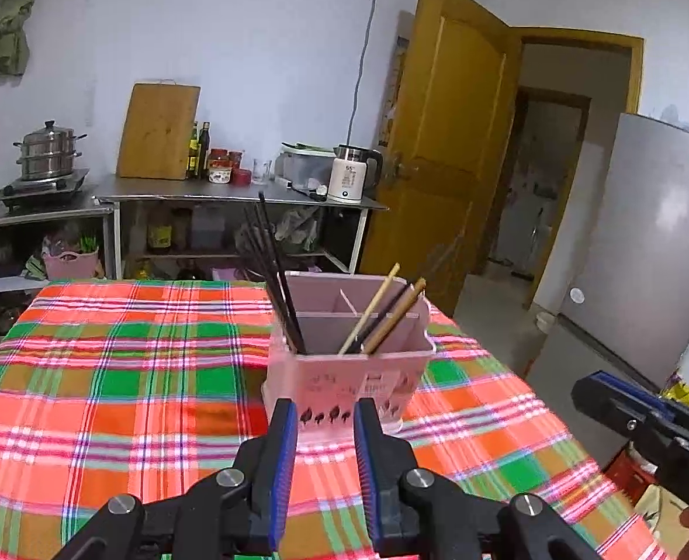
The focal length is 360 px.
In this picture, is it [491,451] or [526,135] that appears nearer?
[491,451]

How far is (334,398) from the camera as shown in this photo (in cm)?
31.9

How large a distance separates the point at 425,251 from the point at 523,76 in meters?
2.45

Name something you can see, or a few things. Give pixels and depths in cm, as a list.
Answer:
- white electric kettle [349, 177]: 144.8 cm
- grey metal shelf counter [238, 196]: 126.4 cm
- pink plastic utensil holder [349, 367]: 30.3 cm
- wooden cutting board [161, 131]: 134.9 cm
- stacked steel steamer pot [49, 150]: 92.2 cm

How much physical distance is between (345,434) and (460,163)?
5.918ft

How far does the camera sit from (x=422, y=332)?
0.36 m

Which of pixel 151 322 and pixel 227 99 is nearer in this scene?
pixel 151 322

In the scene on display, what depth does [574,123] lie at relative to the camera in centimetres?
271.3

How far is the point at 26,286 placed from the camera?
921mm

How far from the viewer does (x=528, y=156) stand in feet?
11.12

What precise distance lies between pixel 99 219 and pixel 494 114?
2.04 m

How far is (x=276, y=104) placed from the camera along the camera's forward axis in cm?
160.1

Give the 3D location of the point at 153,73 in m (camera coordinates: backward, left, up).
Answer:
(-1.260, 0.838, 0.960)

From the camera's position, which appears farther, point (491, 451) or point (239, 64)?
point (239, 64)

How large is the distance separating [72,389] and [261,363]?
0.23 meters

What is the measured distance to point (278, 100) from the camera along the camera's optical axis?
1598 mm

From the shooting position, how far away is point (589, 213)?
242.0 centimetres

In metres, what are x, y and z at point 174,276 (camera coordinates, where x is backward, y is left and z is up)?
(-1.619, 0.828, 0.032)
